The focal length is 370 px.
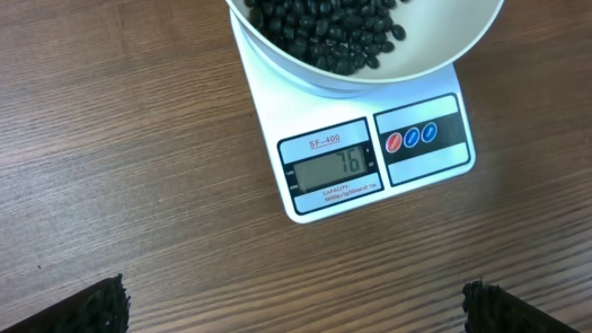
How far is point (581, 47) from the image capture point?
1.024 ft

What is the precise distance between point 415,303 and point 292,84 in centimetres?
19.1

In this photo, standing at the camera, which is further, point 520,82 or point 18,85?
point 520,82

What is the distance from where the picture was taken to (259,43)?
0.19 meters

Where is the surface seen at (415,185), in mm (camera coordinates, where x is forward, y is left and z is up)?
(271, -89, -14)

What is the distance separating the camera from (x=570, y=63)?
31.0 cm

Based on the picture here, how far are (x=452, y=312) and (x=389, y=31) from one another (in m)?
0.22

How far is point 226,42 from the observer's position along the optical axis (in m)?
0.28

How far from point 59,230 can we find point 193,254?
94mm

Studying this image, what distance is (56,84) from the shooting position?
0.27m

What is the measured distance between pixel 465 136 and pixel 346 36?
4.74 inches

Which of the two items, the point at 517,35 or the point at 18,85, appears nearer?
the point at 18,85

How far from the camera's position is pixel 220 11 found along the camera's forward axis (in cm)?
28.3

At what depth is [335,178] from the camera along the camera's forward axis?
26.3cm

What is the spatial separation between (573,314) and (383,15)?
0.942ft

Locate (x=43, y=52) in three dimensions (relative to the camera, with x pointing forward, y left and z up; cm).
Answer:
(26.8, 18.2, 8.2)

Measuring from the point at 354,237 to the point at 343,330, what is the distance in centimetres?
7.0

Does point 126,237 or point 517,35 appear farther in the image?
point 517,35

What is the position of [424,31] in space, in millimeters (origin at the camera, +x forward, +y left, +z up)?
(244, -87, 91)

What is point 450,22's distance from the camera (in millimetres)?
224

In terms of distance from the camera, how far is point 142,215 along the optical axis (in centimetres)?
26.6
